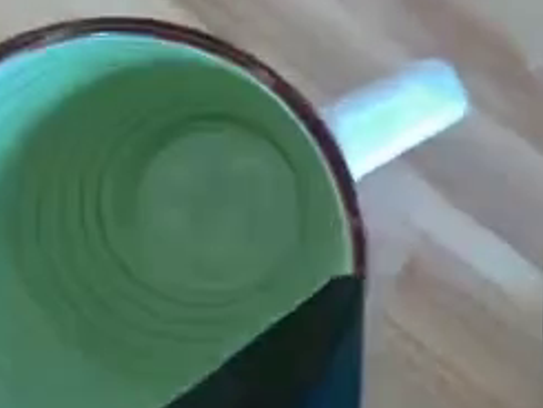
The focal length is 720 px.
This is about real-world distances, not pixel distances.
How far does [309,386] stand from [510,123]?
16.3cm

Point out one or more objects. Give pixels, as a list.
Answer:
- mug (111,238)

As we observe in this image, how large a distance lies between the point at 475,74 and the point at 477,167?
2.8 cm

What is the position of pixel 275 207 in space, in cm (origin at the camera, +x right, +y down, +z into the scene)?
(0.2, 0.1, 20.9)

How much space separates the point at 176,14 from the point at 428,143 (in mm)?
83

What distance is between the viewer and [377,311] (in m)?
0.215

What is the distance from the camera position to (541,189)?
0.687 feet

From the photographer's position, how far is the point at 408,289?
0.214 metres

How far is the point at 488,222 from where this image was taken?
211mm

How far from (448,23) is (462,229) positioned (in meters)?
0.062

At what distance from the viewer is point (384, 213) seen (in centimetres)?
21.3

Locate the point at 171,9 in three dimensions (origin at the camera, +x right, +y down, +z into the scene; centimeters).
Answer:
(-2.8, -5.6, 21.5)

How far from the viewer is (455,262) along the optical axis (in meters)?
0.213

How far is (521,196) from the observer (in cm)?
21.0

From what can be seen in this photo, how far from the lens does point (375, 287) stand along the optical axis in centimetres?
21.5
